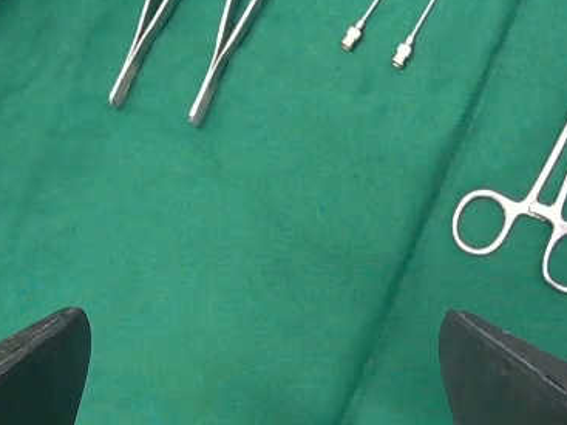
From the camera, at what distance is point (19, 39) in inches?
11.73

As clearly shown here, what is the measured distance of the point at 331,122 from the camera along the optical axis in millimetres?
257

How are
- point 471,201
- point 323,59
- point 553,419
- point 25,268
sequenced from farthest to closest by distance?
1. point 25,268
2. point 323,59
3. point 471,201
4. point 553,419

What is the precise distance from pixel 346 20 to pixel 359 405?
159 mm

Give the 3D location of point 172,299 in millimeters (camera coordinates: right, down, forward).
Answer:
(-49, 38, 264)

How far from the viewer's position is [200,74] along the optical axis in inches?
10.78

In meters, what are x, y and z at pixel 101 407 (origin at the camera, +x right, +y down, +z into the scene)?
(-0.081, 0.087, 0.265)

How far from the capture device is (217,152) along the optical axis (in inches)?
10.53

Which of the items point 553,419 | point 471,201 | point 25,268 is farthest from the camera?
point 25,268

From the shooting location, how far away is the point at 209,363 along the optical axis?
0.841 ft

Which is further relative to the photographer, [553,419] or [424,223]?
[424,223]

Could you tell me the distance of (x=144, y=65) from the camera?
0.28 metres

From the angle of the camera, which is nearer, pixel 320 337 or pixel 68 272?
pixel 320 337

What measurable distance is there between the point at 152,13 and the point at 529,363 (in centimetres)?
23.7

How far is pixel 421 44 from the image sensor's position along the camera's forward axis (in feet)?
0.83

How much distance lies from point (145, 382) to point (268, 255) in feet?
0.26

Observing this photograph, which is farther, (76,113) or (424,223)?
(76,113)

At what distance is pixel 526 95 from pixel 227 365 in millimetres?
162

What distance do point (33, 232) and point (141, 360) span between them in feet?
0.27

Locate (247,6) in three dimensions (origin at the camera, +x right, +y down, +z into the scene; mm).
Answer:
(-16, -89, 267)

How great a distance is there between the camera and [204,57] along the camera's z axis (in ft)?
0.90

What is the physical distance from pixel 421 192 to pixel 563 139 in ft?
0.18

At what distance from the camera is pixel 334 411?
24.2cm
